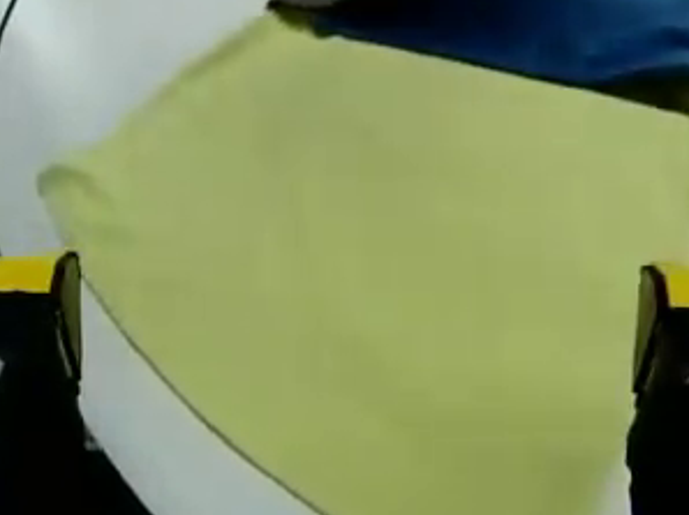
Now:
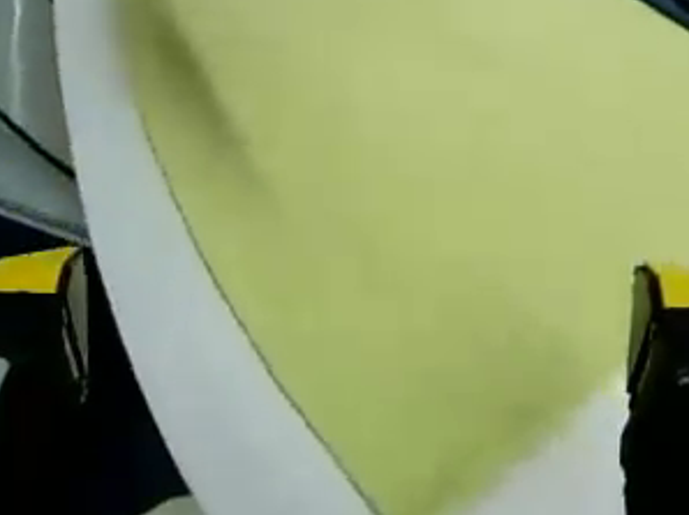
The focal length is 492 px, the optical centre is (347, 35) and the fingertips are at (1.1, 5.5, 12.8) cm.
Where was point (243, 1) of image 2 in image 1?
[172, 181]
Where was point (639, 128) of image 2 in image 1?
[572, 189]
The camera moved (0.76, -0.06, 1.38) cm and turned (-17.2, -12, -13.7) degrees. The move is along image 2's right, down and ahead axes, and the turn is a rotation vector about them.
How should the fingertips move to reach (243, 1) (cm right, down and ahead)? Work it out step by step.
Same point in image 1: (172, 181)
Lens distortion: too large to triangulate
Depth ~ 28.6 cm
Right of the camera = (x - centre x) * depth / focal length = (243 - 347) * 28.6 / 492 = -6.0 cm
Down from the camera = (y - centre y) * depth / focal length = (1 - 35) * 28.6 / 492 = -2.0 cm
Offset = (right, down, depth) - fingertips = (-6.0, -2.0, 28.6) - (1.1, 5.5, 12.8) = (-7.1, -7.5, 15.8) cm
If I closed now, would that point be between the fingertips? no
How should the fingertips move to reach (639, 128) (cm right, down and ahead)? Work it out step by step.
Same point in image 1: (572, 189)
Lens distortion: too large to triangulate
Depth ~ 17.8 cm
Right of the camera ~ 12.3 cm
Down from the camera ~ 3.9 cm
Offset = (right, down, depth) - fingertips = (12.3, 3.9, 17.8) - (1.1, 5.5, 12.8) = (11.2, -1.6, 5.0) cm
If I closed now, would that point be between the fingertips? no
